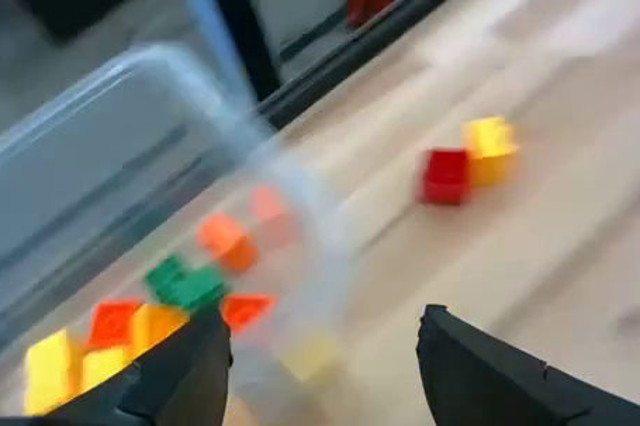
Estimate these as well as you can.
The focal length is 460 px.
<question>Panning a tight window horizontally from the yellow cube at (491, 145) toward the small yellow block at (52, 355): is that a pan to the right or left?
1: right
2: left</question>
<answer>2</answer>
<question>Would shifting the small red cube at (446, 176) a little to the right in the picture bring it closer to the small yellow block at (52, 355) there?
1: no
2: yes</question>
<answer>1</answer>
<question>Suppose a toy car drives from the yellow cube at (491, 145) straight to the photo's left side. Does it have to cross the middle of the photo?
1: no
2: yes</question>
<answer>2</answer>
